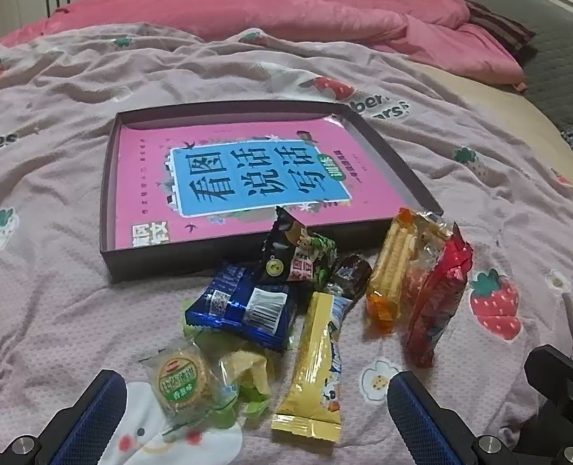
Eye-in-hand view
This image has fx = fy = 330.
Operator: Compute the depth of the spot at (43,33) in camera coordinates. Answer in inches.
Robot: 23.2
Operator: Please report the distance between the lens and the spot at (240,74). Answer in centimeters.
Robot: 48.8
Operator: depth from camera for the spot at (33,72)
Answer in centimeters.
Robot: 42.9
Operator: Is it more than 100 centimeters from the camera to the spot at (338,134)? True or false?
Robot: false
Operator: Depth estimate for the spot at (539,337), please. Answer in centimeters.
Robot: 23.8
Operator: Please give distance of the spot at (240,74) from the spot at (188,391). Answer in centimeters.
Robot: 47.3
